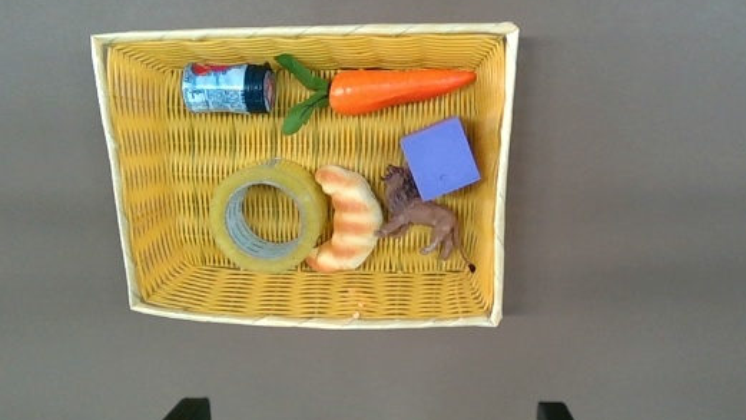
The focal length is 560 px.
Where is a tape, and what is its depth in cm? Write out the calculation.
Location: (258, 254)
Opposite edges: (211, 215), (325, 215)
Apparent span = 325 − 211 = 114 px
Actual span ≈ 11.6 cm
Depth = focal length × actual span / apparent span = 560 × 11.6 / 114 = 57.0 cm
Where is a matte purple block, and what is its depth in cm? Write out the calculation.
Location: (438, 154)
Opposite edges: (428, 127), (453, 191)
Apparent span = √((453 − 428)² + (191 − 127)²) = 69 px
Actual span ≈ 6.4 cm
Depth = focal length × actual span / apparent span = 560 × 6.4 / 69 = 51.9 cm
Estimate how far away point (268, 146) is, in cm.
58.7
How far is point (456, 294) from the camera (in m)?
0.580
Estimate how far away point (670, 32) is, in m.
0.532
